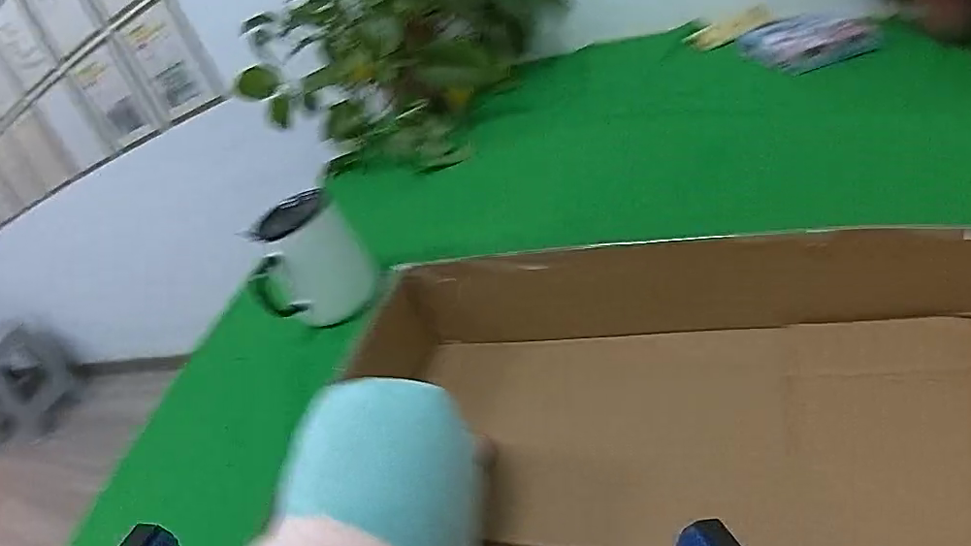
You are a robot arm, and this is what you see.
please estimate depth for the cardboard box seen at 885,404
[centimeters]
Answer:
23.3 centimeters
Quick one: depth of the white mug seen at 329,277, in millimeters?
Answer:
468 millimeters
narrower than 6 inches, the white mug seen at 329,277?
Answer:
Yep
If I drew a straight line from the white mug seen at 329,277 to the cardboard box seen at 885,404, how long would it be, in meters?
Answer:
0.398 meters
